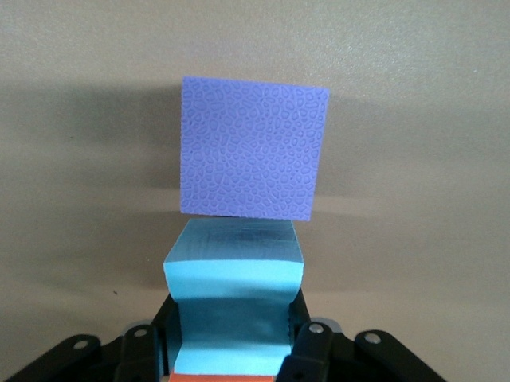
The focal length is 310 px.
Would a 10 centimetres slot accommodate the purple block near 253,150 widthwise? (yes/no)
Yes
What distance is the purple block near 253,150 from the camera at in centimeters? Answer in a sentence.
Measured from the camera, the purple block near 253,150 is 13.1 centimetres away.
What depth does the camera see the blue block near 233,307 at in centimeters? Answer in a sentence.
From where the picture was taken, the blue block near 233,307 is about 13.3 centimetres away.
